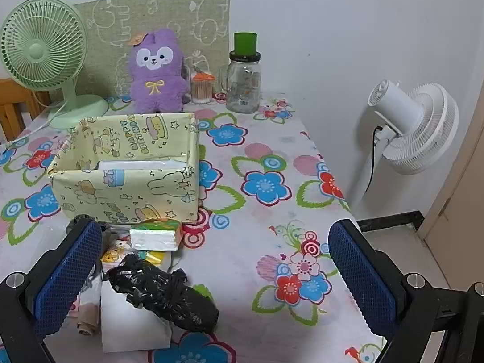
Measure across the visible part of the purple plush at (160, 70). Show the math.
Physical span: about 12.8 cm
Endpoints: (129, 73), (181, 69)
Span in the image = sqrt((181 - 129)^2 + (73 - 69)^2) = 52 px
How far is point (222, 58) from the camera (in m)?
0.730
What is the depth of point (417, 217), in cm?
115.3
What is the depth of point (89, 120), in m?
0.436
